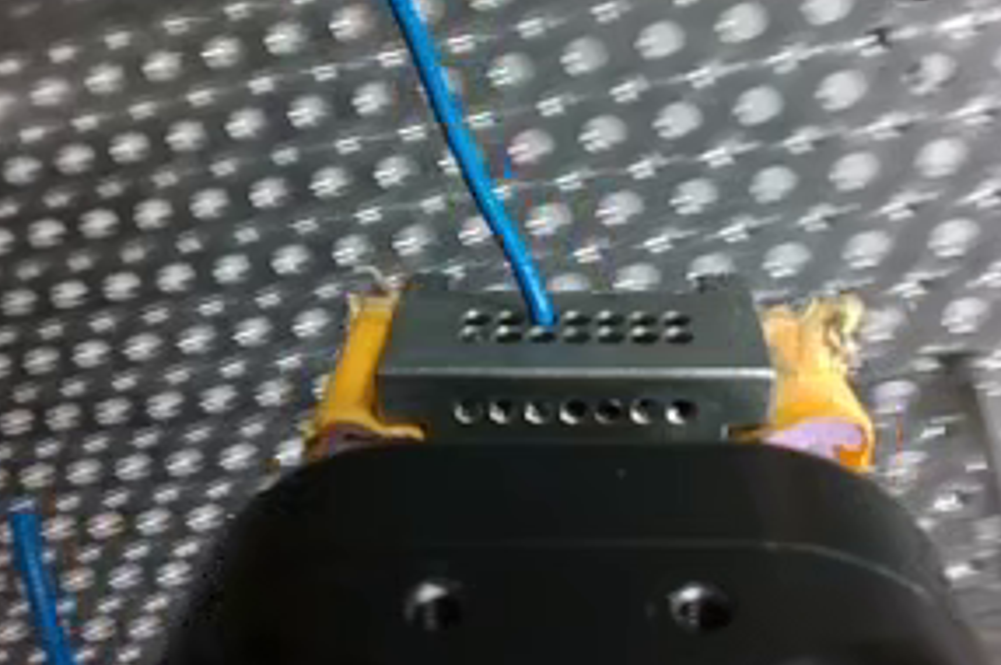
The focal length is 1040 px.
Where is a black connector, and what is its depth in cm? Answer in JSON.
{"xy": [575, 344], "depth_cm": 11.8}
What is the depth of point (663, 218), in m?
0.273
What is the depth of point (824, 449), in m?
0.120
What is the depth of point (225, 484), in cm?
33.9
